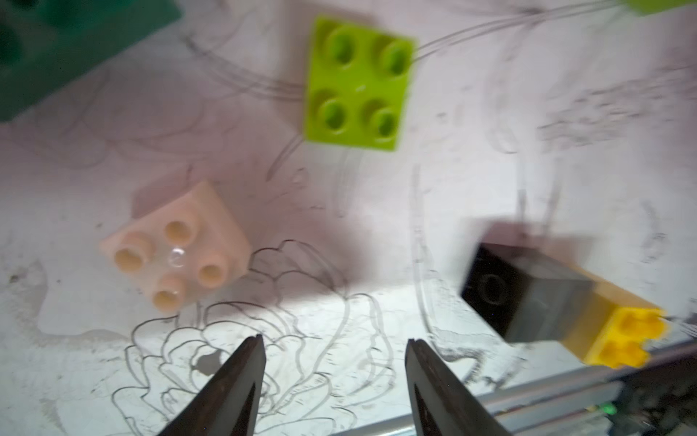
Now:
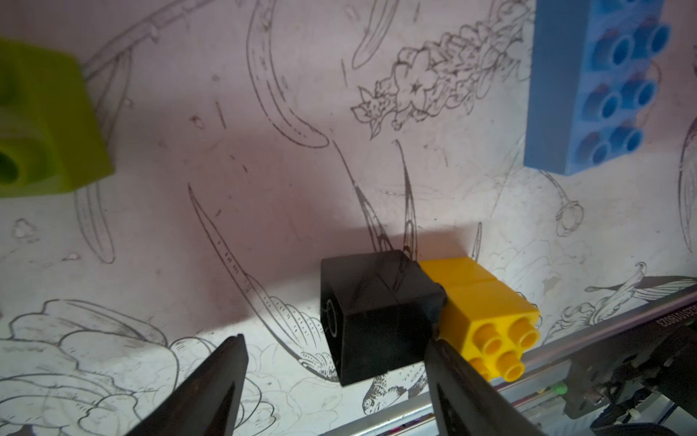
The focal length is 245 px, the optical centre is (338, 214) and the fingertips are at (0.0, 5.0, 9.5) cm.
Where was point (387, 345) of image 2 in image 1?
[550, 314]
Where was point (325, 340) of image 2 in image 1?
[455, 318]
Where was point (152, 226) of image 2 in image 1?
[381, 192]
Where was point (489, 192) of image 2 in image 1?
[607, 212]
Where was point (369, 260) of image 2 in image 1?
[518, 251]
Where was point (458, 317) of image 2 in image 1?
[603, 304]
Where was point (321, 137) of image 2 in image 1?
[514, 145]
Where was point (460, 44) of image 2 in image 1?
[625, 93]
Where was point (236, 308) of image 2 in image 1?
[406, 275]
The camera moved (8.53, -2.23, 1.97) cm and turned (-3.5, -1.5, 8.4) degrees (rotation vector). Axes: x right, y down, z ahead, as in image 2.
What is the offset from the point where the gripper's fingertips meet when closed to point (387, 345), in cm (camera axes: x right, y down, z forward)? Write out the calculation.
Same point in image 1: (550, 314)
Lens distortion: small
With the camera's turn undone = (550, 314) rotated by (3.5, 1.5, -8.4) degrees = (569, 267)
Shift in x = 569 - 387 = 182 px
Pixels from centre = 569 - 338 = 231 px
Depth = (focal length * move right - pixels from centre * move ahead) / shift = (245 * 8.53 - 231 * 1.97) / 182 = (2089.85 - 455.07) / 182 = 1634.78 / 182 = 9.0 cm
Right of the camera ≈ 1.8 cm
Down from the camera ≈ 4.5 cm
From the fingertips = (right, down, depth) - fingertips = (1.8, 4.5, 9.0) - (0.0, 5.0, 9.5) = (1.8, -0.5, -0.5) cm
Between the fingers? yes
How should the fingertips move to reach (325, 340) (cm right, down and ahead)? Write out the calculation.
Same point in image 1: (455, 318)
Lens distortion: small
With the camera's turn undone = (455, 318) rotated by (3.5, 1.5, -8.4) degrees = (473, 284)
Shift in x = 473 - 325 = 148 px
Pixels from centre = 473 - 338 = 135 px
Depth = (focal length * move right - pixels from centre * move ahead) / shift = (245 * 8.53 - 135 * 1.97) / 148 = (2089.85 - 265.95) / 148 = 1823.9 / 148 = 12.3 cm
Right of the camera ≈ -0.6 cm
Down from the camera ≈ 6.0 cm
From the fingertips = (right, down, depth) - fingertips = (-0.6, 6.0, 12.3) - (0.0, 5.0, 9.5) = (-0.6, 1.0, 2.8) cm
Between the fingers? no
